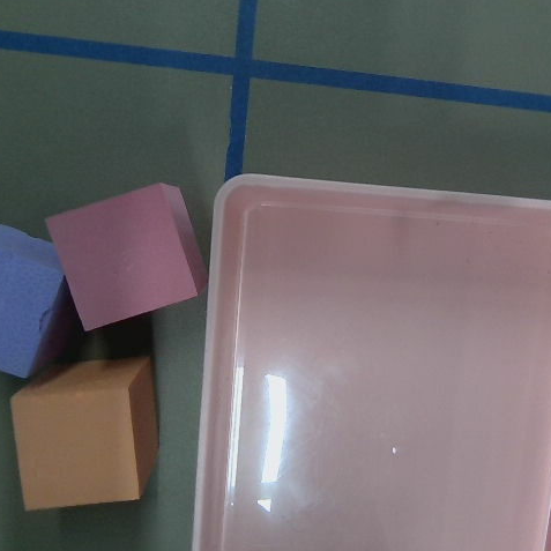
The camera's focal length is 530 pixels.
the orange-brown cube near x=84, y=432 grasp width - 79 mm
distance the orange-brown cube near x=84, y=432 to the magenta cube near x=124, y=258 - 94 mm
